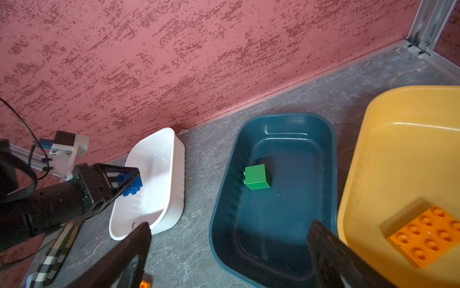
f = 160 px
If you nudge a selection box from the orange studded plastic brick at <419, 249> to the green square plastic brick at <256, 173> on this image using arrow keys, do you press left or right?
left
Poking the orange studded plastic brick at <419, 249> so it drifts away from the green square plastic brick at <256, 173>: right or left side, as the camera sees it?
left
Would the green square plastic brick at <256, 173> need a longer hook than the orange studded plastic brick at <419, 249> to pull it in to the camera?
yes
Suppose a haze effect is added that grows stronger toward the top of the picture; which of the orange studded plastic brick at <419, 249> or the green square plastic brick at <256, 173> looks hazier?
the green square plastic brick
